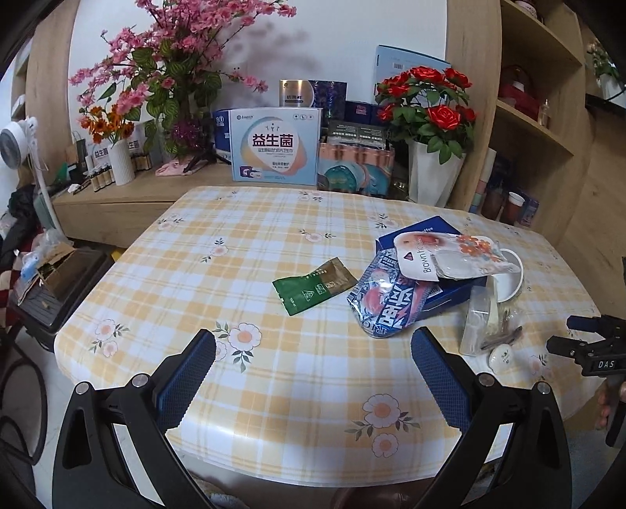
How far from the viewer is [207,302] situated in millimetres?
302

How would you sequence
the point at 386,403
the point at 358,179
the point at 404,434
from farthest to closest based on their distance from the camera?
the point at 358,179 → the point at 386,403 → the point at 404,434

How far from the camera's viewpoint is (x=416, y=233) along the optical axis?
319mm

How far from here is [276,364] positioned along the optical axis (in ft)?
0.795

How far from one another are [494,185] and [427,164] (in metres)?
0.502

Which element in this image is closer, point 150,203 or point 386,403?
point 386,403

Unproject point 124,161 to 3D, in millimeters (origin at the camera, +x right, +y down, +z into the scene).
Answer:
(-796, -421, 732)

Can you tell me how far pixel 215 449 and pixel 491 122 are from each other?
2.706ft

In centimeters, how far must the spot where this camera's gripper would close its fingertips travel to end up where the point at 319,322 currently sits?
16.6

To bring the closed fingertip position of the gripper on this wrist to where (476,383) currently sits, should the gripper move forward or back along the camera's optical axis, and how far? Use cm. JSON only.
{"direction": "back", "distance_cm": 6.8}

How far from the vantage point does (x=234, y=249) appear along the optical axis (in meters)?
0.396

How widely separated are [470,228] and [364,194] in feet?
0.988

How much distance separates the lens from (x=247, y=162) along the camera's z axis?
686 millimetres

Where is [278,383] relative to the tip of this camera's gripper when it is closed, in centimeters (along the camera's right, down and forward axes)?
(-3.3, 9.2, 9.5)

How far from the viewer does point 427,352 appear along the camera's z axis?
0.093m

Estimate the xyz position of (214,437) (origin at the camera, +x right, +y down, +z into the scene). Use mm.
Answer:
(-94, 171, 172)

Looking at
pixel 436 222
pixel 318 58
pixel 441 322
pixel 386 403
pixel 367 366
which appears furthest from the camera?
pixel 318 58

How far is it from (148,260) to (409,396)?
0.448m

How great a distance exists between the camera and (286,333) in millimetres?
276

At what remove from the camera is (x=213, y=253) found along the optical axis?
38.6cm

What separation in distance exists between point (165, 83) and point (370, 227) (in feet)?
2.673

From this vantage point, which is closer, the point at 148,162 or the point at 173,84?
the point at 173,84

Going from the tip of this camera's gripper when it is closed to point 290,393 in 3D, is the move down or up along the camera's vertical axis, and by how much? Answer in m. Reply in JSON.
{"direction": "down", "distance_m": 0.100}

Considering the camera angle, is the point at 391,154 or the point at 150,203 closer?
the point at 391,154

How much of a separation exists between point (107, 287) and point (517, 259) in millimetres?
663

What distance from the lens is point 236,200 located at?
0.546 meters

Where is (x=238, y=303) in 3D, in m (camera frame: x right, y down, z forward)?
(-0.097, 0.057, 0.306)
